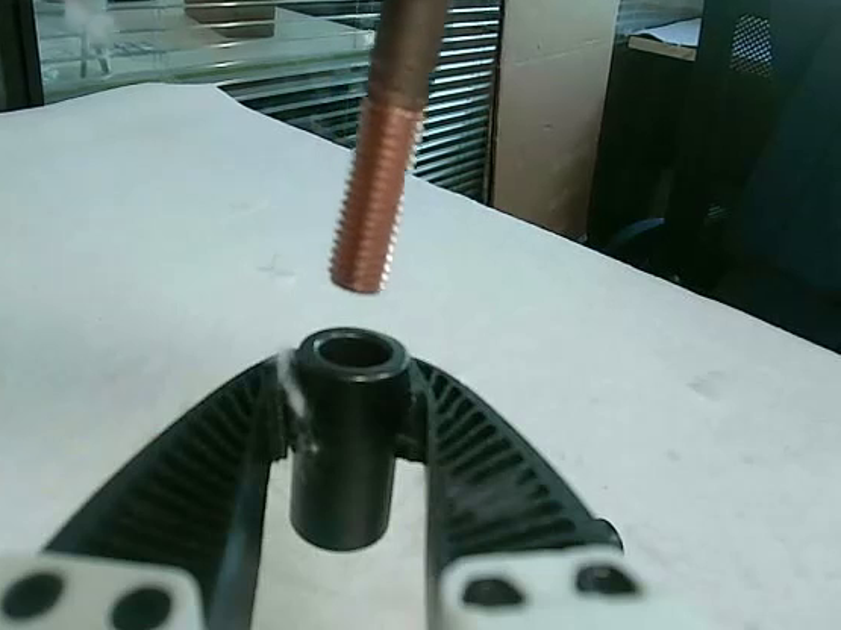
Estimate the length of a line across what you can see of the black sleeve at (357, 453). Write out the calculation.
True span ≈ 4.2 cm
Edges: (345, 327), (366, 547)
Apparent span = √((366 - 345)² + (547 - 327)²) = 221 px
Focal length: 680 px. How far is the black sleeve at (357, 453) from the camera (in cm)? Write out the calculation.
Depth = focal length × true span / apparent span = 680 × 4.2 / 221 = 12.9 cm
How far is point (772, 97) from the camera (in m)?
0.49
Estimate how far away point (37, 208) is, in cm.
44.1
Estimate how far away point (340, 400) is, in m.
0.12
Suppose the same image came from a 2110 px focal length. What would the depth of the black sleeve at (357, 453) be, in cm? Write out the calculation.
Depth = focal length × true span / apparent span = 2110 × 4.2 / 221 = 40.1 cm
